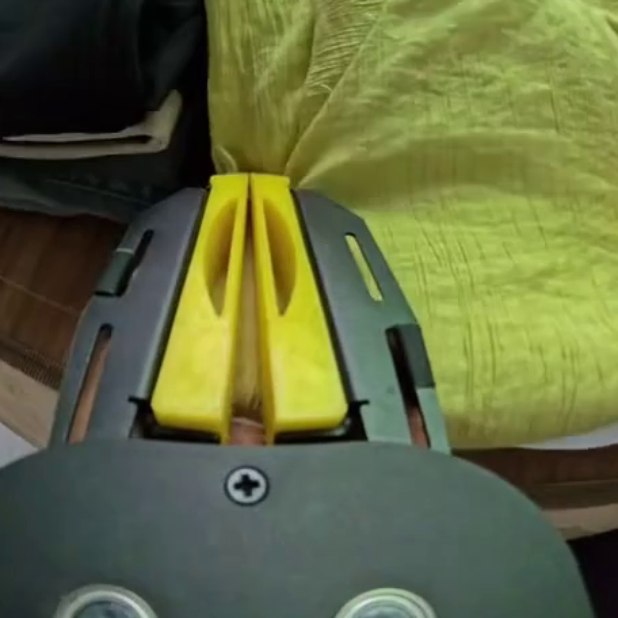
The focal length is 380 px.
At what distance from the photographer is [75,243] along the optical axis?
22.3 centimetres

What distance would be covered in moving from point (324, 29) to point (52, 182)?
0.18 metres

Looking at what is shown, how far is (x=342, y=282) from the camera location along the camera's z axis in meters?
0.09

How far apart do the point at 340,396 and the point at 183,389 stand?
0.097 feet

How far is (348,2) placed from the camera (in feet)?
0.44

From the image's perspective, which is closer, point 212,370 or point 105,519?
point 105,519

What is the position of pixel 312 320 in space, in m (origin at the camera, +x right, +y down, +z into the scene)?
(0.001, 0.003, 0.084)

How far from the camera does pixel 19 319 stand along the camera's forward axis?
0.22 meters

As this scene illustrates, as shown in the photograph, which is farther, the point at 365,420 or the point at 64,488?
the point at 365,420

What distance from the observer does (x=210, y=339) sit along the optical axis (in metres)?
0.08

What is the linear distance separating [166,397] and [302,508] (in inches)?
1.26

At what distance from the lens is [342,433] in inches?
2.93

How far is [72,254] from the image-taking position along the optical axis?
0.732 feet

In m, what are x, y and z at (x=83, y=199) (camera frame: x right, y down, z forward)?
(-0.131, -0.058, 0.191)

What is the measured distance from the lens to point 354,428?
7.5 centimetres

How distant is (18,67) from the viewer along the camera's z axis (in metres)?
0.13

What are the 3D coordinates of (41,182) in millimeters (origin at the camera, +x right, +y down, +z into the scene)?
(-165, -69, 188)

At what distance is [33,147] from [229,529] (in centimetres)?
21.1

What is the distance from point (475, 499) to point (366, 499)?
1.8 centimetres
